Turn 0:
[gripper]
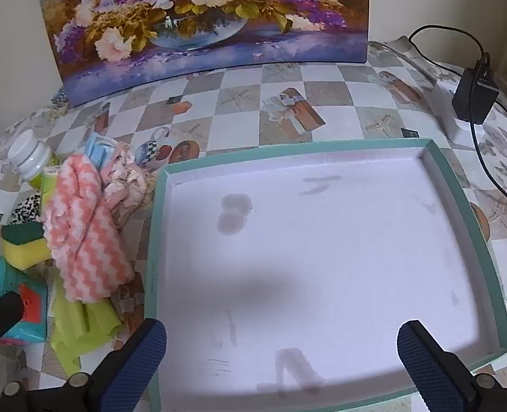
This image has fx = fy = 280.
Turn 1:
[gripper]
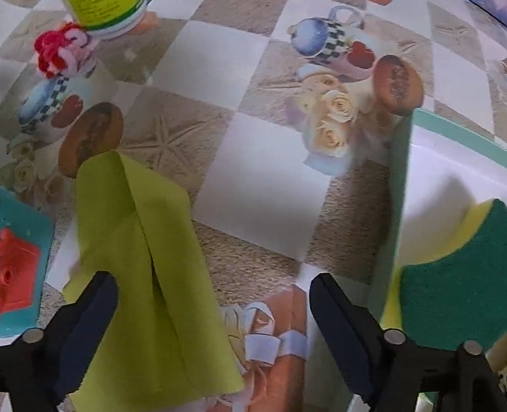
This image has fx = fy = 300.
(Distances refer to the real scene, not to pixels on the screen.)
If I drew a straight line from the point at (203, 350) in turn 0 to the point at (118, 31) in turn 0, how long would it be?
Approx. 52.2 cm.

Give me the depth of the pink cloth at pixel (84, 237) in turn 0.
Approx. 22.3 cm.

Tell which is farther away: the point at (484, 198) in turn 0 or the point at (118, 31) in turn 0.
The point at (118, 31) in turn 0.

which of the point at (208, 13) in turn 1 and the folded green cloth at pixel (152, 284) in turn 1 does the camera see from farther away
The point at (208, 13) in turn 1.

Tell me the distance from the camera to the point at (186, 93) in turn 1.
Approx. 16.8 cm.

